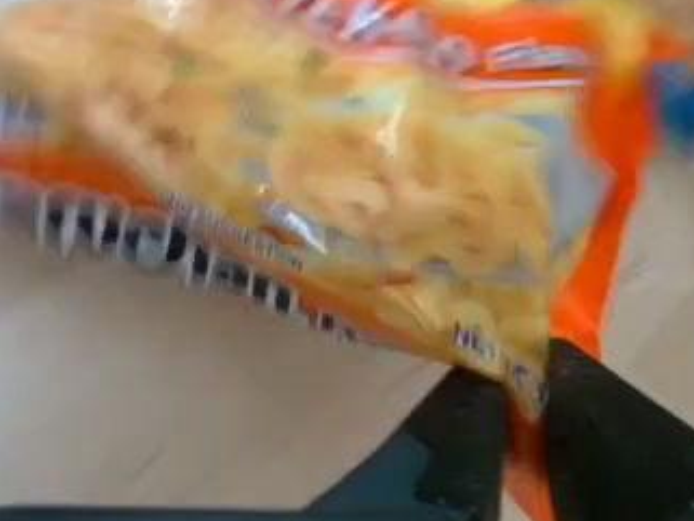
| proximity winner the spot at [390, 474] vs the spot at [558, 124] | spot at [390, 474] |
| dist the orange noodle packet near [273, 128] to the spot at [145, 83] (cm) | 2 |
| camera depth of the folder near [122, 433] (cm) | not found |
